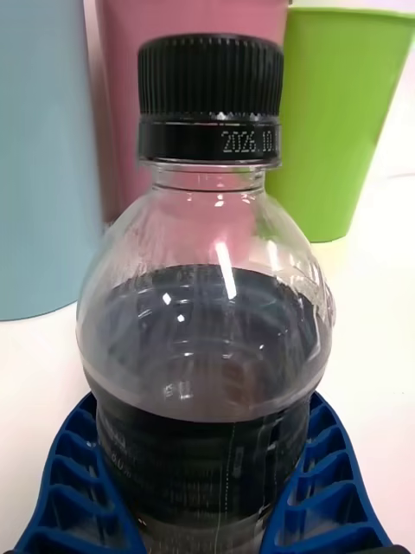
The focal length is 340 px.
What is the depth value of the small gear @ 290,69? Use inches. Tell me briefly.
I can't see the small gear here.

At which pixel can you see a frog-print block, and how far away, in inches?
The camera can't see the frog-print block from here.

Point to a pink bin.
190,16

